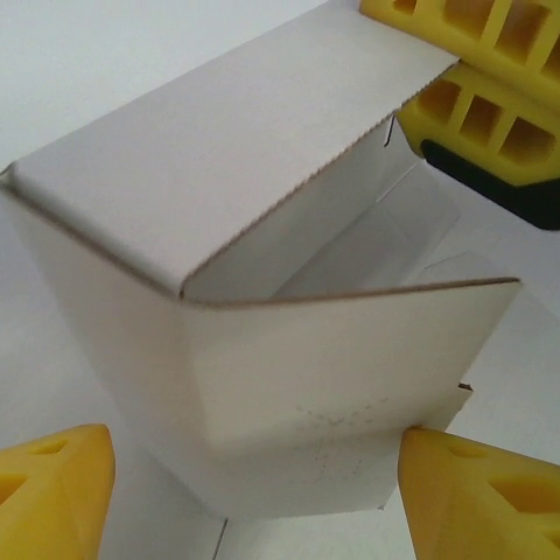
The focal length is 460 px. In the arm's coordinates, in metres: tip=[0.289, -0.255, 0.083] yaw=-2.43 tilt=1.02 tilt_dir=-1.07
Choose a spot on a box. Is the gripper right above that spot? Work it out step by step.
Box: pixel (184, 224)
Spot straight below the gripper: (266, 449)
Error right in the picture ≈ -0.026 m
Error up in the picture ≈ 0.019 m
Picture right, in the arm's axes = (cos(yaw), sin(yaw)) = (cos(-2.43), sin(-2.43)) = (-0.757, -0.653)
Picture up, in the arm's axes = (-sin(yaw), cos(yaw)) = (0.653, -0.757)
Move = error right × picture right + error up × picture up = -0.026 × (-0.757, -0.653) + 0.019 × (0.653, -0.757) = (0.032, 0.003) m
Goal = tip + move = (0.289, -0.255) + (0.032, 0.003) = (0.321, -0.252) m
Distance to move = √(0.032² + 0.003²) = 0.032 m
Lined up (within 0.02 m)? 0.032 ≥ 0.02, so no
